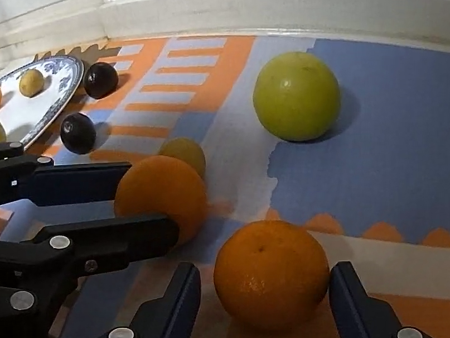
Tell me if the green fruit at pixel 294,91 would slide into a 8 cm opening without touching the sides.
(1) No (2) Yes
(2)
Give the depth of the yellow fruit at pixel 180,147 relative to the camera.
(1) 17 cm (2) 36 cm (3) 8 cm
(1)
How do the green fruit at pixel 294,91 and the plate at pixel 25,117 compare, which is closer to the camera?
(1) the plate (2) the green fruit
(2)
